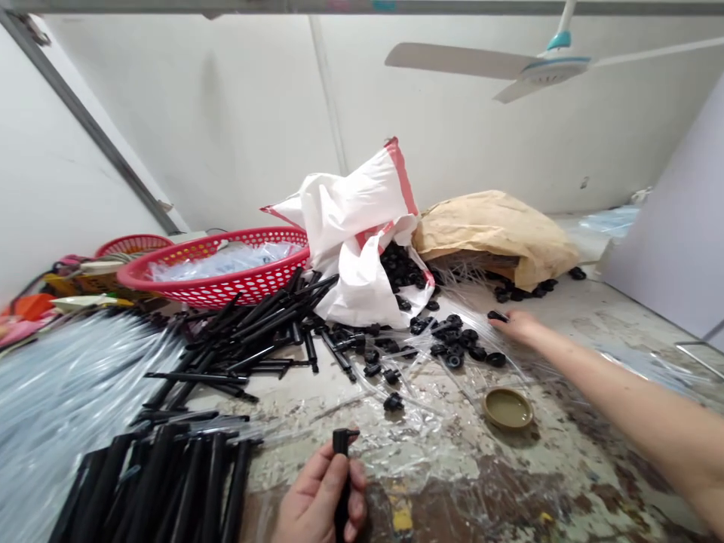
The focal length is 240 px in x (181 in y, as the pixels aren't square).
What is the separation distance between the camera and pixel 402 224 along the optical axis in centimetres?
65.2

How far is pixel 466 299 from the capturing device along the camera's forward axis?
21.37 inches

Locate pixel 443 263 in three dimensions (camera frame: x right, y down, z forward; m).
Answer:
(0.224, -0.031, 0.625)

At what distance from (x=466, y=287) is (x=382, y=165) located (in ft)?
1.388

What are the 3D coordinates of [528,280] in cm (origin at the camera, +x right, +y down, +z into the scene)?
(35.5, 2.4, 46.7)

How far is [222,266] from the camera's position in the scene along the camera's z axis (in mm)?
689

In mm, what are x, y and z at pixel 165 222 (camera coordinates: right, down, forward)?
(-775, -262, 1079)

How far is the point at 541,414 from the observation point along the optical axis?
287mm

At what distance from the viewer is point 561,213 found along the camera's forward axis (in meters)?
1.210

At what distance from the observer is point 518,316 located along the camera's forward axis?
0.376m

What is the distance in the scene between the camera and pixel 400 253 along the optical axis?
628mm

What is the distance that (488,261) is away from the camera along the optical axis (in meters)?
0.616

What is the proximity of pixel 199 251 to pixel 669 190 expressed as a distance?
1.159 metres

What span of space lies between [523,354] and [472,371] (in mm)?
100

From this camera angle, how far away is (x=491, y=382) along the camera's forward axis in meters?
0.339

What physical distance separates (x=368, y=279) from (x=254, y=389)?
290 millimetres

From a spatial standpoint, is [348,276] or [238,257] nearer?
[348,276]

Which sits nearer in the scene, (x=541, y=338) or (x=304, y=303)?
(x=541, y=338)

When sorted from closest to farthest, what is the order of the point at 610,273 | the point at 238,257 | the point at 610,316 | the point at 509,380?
the point at 509,380
the point at 610,316
the point at 610,273
the point at 238,257

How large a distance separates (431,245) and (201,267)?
0.591 m

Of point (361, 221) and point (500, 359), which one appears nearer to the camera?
point (500, 359)

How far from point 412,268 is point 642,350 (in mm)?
469

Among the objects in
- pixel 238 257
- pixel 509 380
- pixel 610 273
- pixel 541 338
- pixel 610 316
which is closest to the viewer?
pixel 541 338
